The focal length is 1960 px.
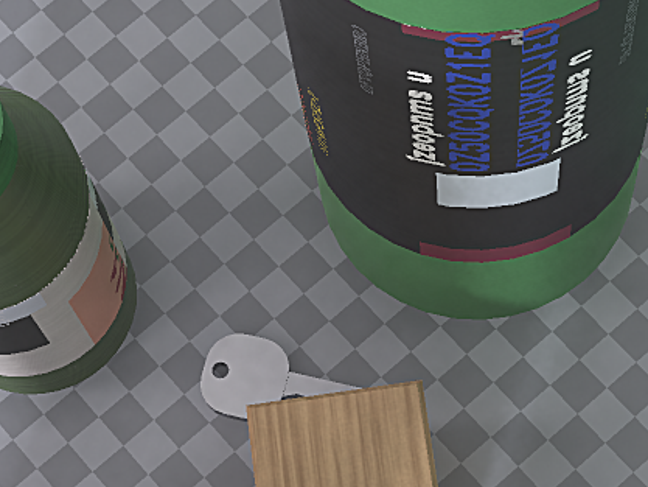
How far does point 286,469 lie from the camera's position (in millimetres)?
411

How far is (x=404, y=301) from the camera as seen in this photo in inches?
18.12

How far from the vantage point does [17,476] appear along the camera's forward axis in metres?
0.455

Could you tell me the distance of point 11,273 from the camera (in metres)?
0.394

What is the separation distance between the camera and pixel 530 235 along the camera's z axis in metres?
0.411

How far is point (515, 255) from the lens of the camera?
0.420 m
